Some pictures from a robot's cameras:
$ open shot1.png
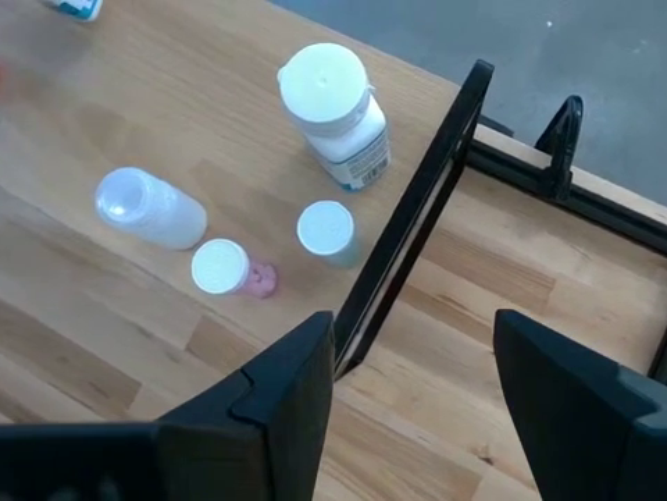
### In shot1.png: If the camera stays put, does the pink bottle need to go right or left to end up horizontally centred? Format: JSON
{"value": "right"}

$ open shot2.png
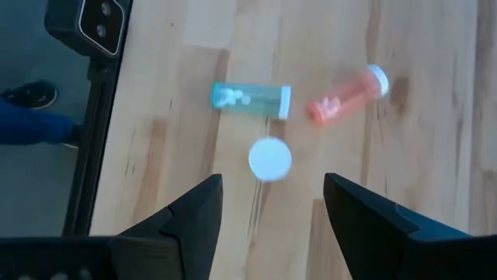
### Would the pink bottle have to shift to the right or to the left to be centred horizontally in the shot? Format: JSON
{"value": "left"}

